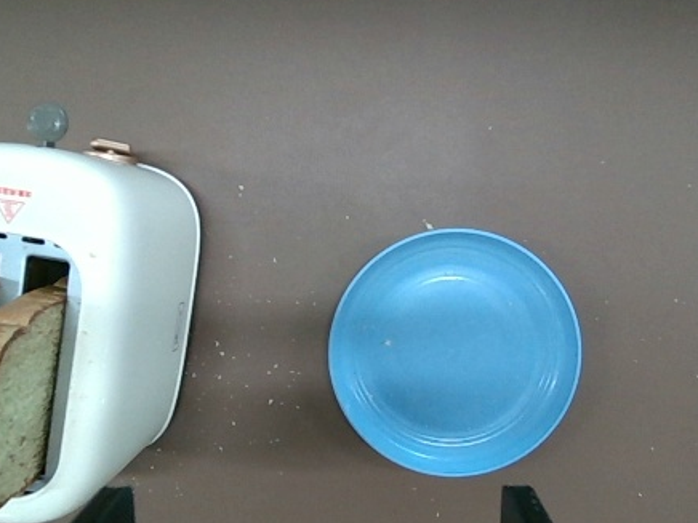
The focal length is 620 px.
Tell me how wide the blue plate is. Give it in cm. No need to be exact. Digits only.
20

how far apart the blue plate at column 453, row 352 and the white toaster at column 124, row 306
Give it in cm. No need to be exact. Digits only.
26

